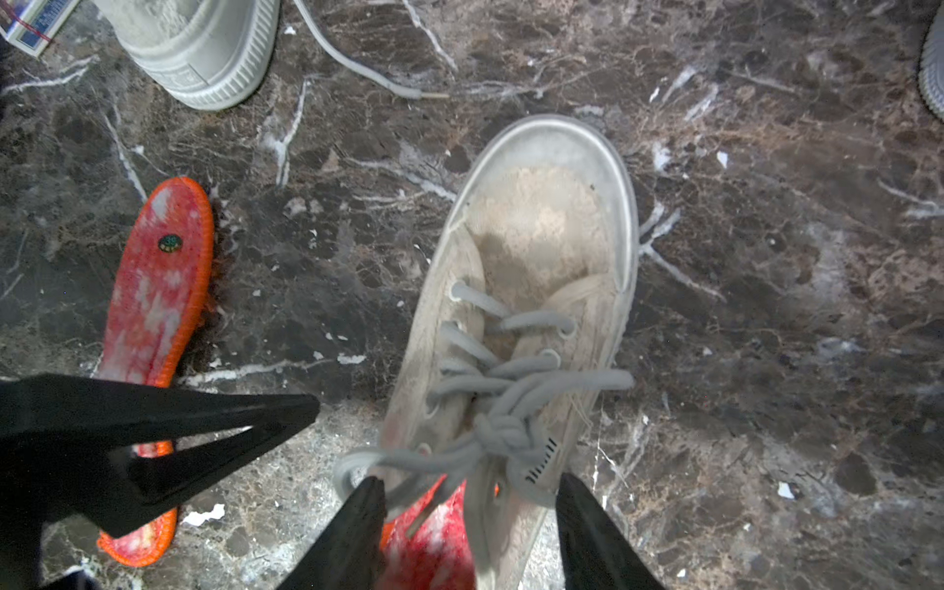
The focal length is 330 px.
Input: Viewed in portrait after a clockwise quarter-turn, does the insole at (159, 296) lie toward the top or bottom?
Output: top
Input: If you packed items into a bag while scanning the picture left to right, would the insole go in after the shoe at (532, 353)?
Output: no
